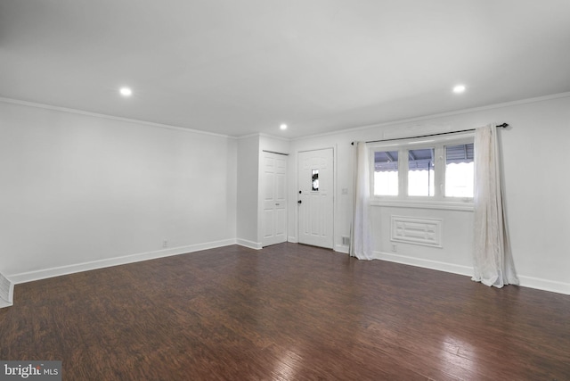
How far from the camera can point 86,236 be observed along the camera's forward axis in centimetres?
426

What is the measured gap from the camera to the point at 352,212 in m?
5.25

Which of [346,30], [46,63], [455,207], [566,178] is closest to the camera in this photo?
[346,30]

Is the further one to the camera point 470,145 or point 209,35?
point 470,145

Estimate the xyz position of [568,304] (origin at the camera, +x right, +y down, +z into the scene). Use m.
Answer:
(3.32, 1.34, 3.06)

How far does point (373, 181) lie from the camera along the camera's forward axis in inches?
204

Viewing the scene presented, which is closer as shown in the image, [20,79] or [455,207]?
[20,79]

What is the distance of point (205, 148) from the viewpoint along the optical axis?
228 inches

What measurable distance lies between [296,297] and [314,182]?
10.8 ft

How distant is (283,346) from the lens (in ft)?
7.29

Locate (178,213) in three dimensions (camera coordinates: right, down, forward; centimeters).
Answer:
(-218, 47, 536)

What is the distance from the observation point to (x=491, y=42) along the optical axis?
221cm

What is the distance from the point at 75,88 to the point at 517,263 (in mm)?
6376

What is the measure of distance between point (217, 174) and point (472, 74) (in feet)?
16.0

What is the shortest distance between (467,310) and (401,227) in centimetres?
199

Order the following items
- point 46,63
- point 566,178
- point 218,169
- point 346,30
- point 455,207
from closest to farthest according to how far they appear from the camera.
point 346,30 < point 46,63 < point 566,178 < point 455,207 < point 218,169

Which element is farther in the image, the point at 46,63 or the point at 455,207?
the point at 455,207

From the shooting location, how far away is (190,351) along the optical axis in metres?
2.15

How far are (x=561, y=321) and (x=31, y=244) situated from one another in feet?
21.7

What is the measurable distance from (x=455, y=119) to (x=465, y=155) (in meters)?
0.62

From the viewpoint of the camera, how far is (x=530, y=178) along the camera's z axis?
3.64m

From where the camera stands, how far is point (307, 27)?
2016 millimetres

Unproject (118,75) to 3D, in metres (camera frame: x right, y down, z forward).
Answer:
(-1.83, -1.27, 2.88)
